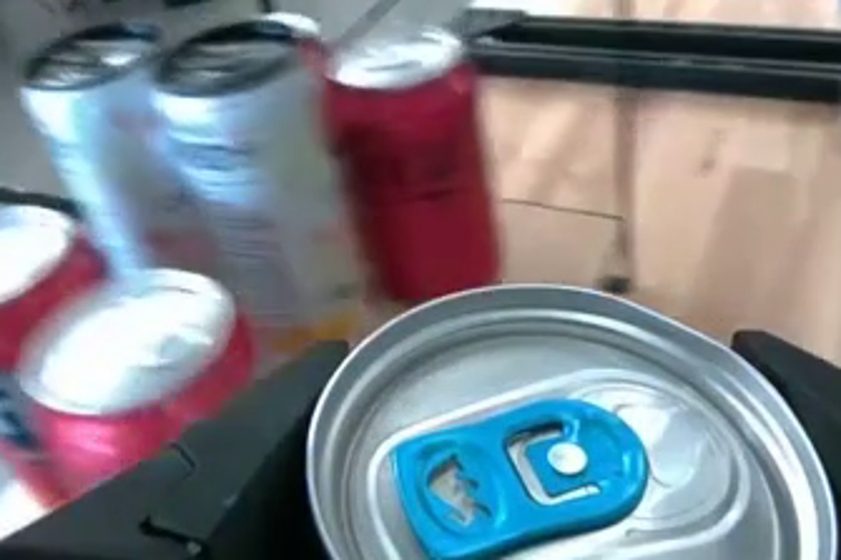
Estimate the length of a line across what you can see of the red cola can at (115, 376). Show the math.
True size: about 5.8 cm
Opposite edges: (36, 418), (236, 313)
Size in the image = sqrt((236 - 36)^2 + (418 - 313)^2) = 226 px
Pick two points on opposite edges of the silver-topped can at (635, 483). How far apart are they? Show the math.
True size: about 5.1 cm
Opposite edges: (309, 480), (826, 485)
Size in the image = sqrt((826 - 309)^2 + (485 - 480)^2) = 517 px
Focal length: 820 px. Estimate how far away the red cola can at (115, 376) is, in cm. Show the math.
Depth = focal length * true size / size in the image = 820 * 5.8 / 226 = 21.0 cm
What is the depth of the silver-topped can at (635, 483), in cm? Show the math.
Depth = focal length * true size / size in the image = 820 * 5.1 / 517 = 8.1 cm
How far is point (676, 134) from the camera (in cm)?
56.8
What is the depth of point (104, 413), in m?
0.209
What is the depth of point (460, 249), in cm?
37.0
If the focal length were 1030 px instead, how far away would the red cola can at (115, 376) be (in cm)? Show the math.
Depth = focal length * true size / size in the image = 1030 * 5.8 / 226 = 26.4 cm
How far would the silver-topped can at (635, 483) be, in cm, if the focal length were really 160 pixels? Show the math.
Depth = focal length * true size / size in the image = 160 * 5.1 / 517 = 1.6 cm
